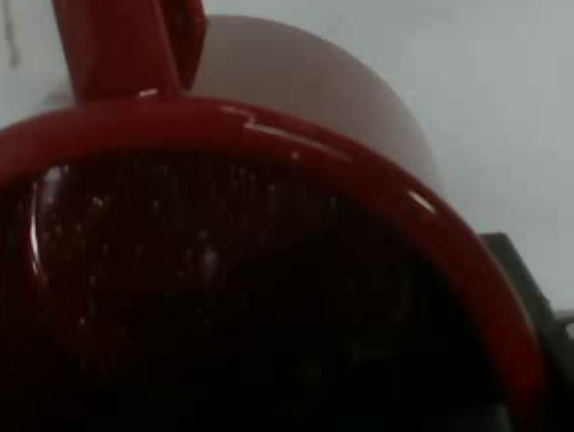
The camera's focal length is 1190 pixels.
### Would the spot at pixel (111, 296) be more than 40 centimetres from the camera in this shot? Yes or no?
No

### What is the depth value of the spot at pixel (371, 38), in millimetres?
Close to 260 millimetres.

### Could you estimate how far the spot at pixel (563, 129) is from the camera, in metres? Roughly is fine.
About 0.25 metres from the camera.

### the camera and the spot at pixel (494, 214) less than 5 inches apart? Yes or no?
No

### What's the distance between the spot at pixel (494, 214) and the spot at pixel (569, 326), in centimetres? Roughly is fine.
About 10 centimetres.

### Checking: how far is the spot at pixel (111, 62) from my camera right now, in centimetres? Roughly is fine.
Maybe 14 centimetres.

